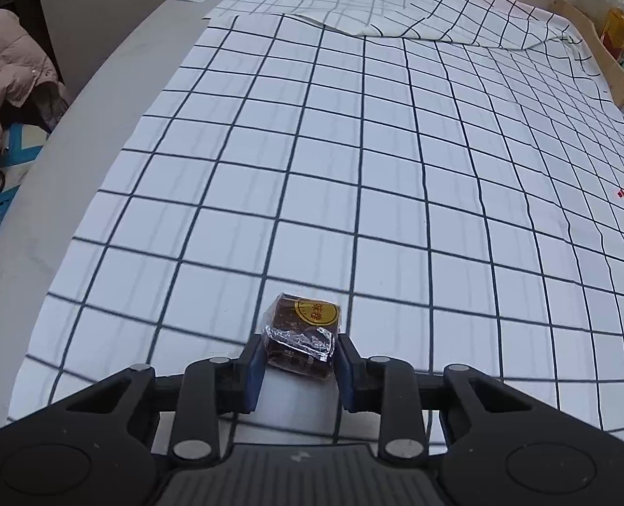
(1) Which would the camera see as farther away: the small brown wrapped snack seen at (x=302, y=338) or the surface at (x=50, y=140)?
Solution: the surface at (x=50, y=140)
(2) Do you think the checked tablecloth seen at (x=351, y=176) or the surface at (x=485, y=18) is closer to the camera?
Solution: the checked tablecloth seen at (x=351, y=176)
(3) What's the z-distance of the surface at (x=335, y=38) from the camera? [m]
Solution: about 0.342 m
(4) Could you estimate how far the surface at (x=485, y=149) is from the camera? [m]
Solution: about 0.281 m
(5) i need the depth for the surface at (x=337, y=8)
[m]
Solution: about 0.385 m
